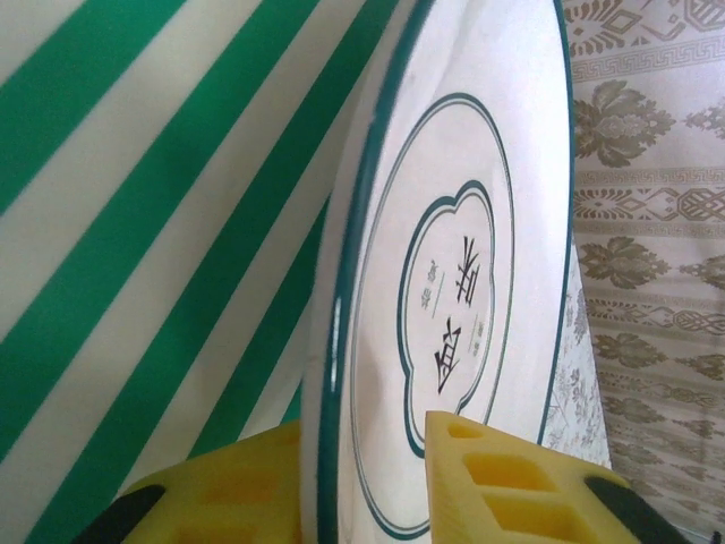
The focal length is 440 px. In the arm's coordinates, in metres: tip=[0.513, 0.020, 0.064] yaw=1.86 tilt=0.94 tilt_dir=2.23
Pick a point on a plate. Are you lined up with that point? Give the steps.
Plate: pixel (442, 278)
Where the gripper would land if lowered straight down: (360, 428)
Gap right in the image: about 0.042 m
Gap up in the image: about 0.026 m
Image right, in the arm's axes = (cos(yaw), sin(yaw)) = (cos(1.86), sin(1.86)) = (-0.285, 0.958)
Image up, in the arm's axes = (-sin(yaw), cos(yaw)) = (-0.958, -0.285)
Move = gap right * image right + gap up * image up = 0.042 * (-0.285, 0.958) + 0.026 * (-0.958, -0.285) = (-0.037, 0.033) m
Target = tip + move = (0.513, 0.020) + (-0.037, 0.033) = (0.476, 0.053) m
Length of the move = sqrt((-0.037)^2 + 0.033^2) = 0.050 m
Lined up (within 0.02 m)? 0.050 >= 0.02, so no
